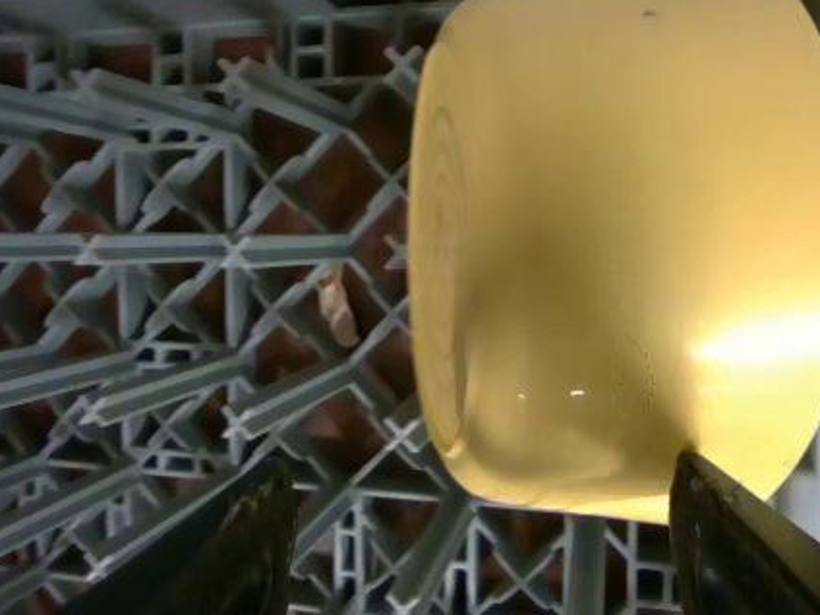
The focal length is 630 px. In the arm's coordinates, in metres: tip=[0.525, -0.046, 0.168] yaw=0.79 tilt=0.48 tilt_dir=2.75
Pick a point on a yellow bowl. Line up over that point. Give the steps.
Yellow bowl: pixel (633, 215)
Going straight down, the gripper lands at: (491, 472)
Offset right in the image ~ 0.022 m
Offset up in the image ~ 0.042 m
Image right, in the arm's axes = (cos(yaw), sin(yaw)) = (cos(0.79), sin(0.79)) = (0.704, 0.710)
Image up, in the arm's axes = (-sin(yaw), cos(yaw)) = (-0.710, 0.704)
Move = offset right * image right + offset up * image up = 0.022 * (0.704, 0.710) + 0.042 * (-0.710, 0.704) = (-0.014, 0.045) m
Goal = tip + move = (0.525, -0.046) + (-0.014, 0.045) = (0.511, -0.001) m
Length of the move = sqrt((-0.014)**2 + 0.045**2) = 0.047 m
Lined up before the move (within 0.02 m)? 0.047 >= 0.02, so no
